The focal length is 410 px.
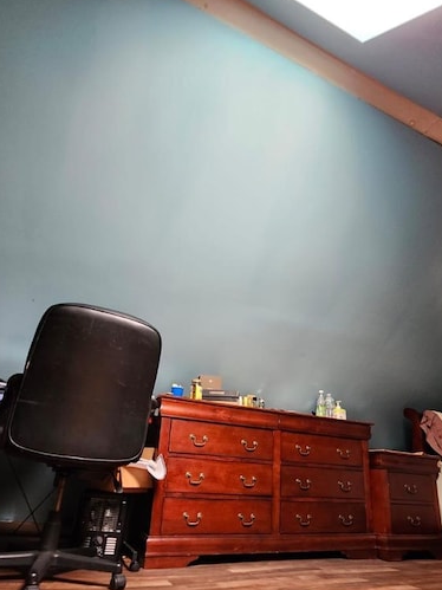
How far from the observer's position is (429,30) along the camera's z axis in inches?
88.5

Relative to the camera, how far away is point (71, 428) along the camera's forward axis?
57.3 inches

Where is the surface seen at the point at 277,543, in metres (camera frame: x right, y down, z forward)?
(0.33, 1.45, 2.22)

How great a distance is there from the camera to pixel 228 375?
2994 mm

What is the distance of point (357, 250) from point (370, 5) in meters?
1.37

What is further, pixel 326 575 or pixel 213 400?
pixel 213 400

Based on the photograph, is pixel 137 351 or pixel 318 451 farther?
pixel 318 451

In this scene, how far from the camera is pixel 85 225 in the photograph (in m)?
2.36

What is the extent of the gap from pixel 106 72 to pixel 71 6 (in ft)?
0.90

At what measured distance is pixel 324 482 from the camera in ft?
8.33

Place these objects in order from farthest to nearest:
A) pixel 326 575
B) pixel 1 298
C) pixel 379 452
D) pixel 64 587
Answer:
pixel 379 452 → pixel 1 298 → pixel 326 575 → pixel 64 587

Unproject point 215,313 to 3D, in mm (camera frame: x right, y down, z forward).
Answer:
(-39, 153, 2828)

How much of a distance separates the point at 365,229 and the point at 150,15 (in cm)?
181

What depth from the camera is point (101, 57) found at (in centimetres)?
211

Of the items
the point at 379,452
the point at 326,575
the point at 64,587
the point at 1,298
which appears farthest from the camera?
the point at 379,452

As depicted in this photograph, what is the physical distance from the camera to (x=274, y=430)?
8.06ft

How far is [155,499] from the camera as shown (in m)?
1.96

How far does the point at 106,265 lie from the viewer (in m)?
2.50

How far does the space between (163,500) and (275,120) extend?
85.7 inches

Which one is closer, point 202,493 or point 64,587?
point 64,587

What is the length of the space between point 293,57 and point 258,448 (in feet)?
7.21

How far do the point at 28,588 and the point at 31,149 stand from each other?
6.39 feet

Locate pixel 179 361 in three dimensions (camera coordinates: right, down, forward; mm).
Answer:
(-297, 486, 2843)
